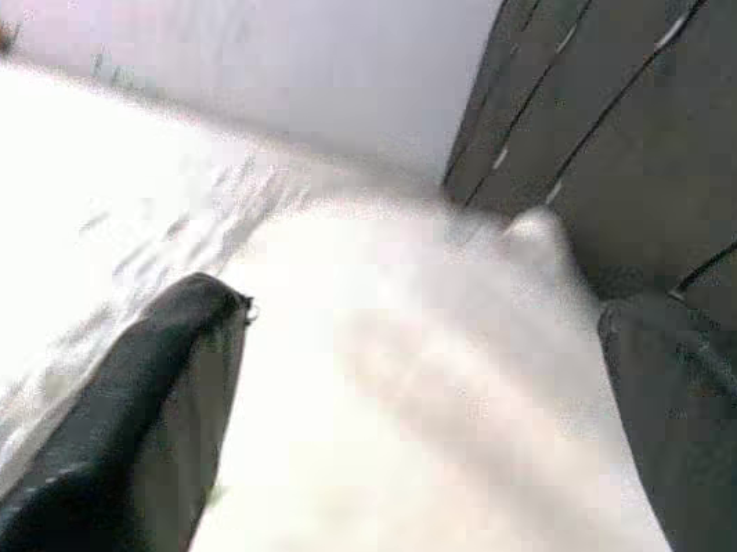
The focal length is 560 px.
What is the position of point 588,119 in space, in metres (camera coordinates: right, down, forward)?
(0.222, -0.157, 0.564)

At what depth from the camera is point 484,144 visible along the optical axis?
907 millimetres

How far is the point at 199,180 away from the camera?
954 mm

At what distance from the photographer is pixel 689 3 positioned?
44.7 cm

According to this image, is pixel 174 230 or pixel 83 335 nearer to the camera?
pixel 83 335

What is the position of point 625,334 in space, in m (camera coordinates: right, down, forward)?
(0.043, 0.010, 0.094)

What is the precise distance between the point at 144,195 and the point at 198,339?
82.5cm

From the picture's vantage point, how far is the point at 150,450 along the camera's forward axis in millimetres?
61

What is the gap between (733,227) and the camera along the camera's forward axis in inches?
13.10

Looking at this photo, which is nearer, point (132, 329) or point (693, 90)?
point (132, 329)

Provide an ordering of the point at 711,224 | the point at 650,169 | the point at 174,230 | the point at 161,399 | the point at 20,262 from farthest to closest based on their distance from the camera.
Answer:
the point at 174,230
the point at 20,262
the point at 650,169
the point at 711,224
the point at 161,399

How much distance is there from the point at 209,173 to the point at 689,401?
1.01m

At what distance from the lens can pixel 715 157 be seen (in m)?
0.36

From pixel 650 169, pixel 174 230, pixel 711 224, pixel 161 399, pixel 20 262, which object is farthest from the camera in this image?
pixel 174 230

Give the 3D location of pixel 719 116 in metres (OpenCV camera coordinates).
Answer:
(0.236, -0.107, 0.374)

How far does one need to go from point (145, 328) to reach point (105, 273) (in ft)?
1.89

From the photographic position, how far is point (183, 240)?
0.73 metres

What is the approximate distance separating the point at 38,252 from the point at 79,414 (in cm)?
62.3

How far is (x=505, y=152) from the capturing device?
2.605 feet

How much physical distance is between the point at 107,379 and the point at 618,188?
482 millimetres

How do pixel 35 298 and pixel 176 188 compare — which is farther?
pixel 176 188

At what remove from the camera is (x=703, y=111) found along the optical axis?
0.39m
